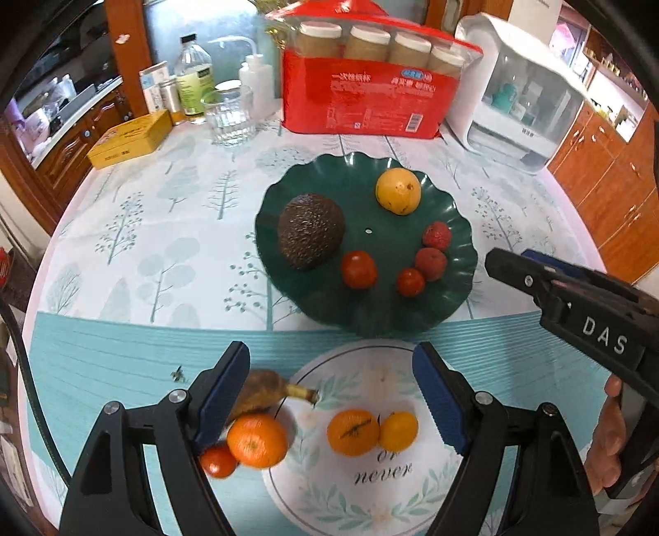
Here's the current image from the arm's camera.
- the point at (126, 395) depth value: 6.8 inches
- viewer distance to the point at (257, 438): 5.8 inches
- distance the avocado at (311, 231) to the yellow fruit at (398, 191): 4.6 inches
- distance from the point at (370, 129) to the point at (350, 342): 13.7 inches
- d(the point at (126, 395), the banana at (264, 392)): 6.2 inches
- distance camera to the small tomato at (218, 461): 5.7 inches
